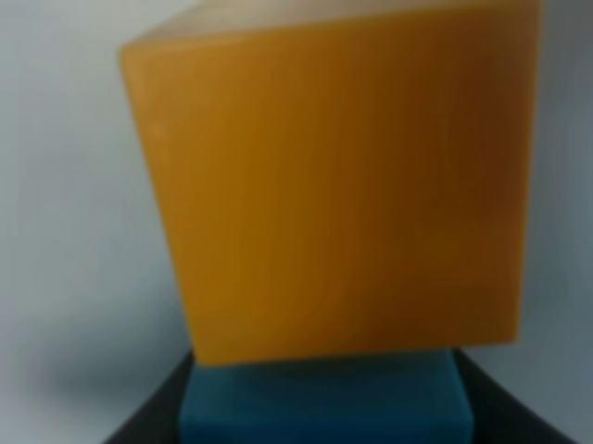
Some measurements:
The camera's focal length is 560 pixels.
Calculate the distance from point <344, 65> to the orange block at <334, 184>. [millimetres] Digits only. 15
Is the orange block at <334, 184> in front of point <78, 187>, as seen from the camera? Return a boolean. true
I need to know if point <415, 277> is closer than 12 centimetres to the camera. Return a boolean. true
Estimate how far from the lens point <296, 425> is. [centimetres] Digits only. 9.1
